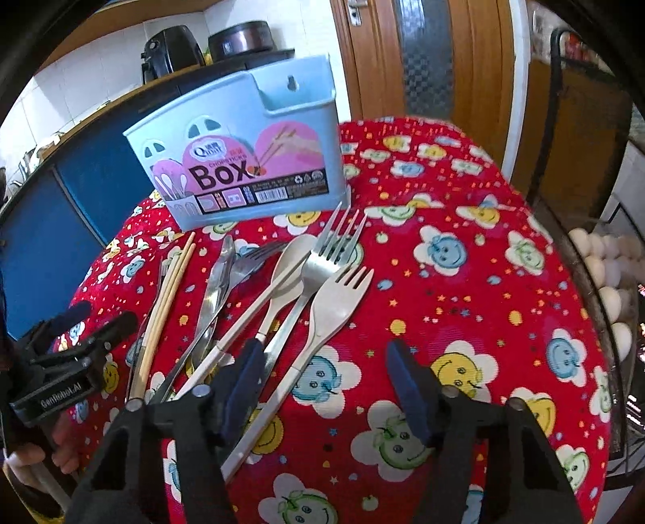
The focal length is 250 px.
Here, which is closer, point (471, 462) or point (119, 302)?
point (471, 462)

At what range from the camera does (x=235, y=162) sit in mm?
168

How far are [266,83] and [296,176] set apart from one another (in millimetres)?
97

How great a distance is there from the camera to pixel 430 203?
0.653 feet

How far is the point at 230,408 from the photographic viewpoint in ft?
0.23

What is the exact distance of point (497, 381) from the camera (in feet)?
0.31

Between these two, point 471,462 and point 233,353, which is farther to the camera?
point 233,353

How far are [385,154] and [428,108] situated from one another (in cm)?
109.0

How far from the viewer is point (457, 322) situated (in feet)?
0.40

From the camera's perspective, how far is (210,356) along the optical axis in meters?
0.13

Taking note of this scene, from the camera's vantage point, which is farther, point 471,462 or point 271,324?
point 271,324

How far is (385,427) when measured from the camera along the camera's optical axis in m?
0.10

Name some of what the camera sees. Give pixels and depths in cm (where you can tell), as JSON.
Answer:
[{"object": "beige fork", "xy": [338, 302], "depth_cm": 14.2}, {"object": "wooden door", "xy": [423, 60]}, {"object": "light blue utensil box", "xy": [246, 161], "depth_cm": 16.8}, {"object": "beige spoon", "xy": [290, 289], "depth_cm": 15.8}, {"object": "steel knife", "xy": [213, 298], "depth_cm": 16.7}]

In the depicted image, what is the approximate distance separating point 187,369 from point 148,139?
19.1cm

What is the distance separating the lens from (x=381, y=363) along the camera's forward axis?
0.12m

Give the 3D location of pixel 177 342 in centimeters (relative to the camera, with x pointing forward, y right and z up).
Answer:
(15.0, -10.3, -4.4)

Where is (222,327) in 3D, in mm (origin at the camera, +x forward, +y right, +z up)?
(154, -67, -31)

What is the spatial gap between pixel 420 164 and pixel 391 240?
0.15 metres
